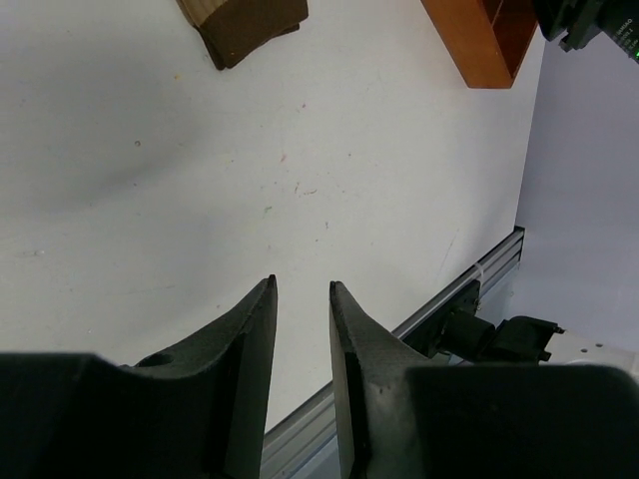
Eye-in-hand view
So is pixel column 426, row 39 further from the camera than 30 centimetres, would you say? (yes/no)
yes

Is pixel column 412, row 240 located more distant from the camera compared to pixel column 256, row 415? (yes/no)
yes

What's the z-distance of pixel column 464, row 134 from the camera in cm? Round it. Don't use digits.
forty-seven centimetres

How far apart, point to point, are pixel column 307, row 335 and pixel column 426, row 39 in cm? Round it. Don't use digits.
thirty centimetres

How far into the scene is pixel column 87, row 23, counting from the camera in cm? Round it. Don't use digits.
eighteen centimetres

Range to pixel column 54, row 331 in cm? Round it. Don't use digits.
twenty-one centimetres

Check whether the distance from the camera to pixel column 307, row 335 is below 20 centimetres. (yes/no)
no

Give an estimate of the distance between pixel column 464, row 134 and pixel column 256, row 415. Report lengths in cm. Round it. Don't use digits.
forty-five centimetres

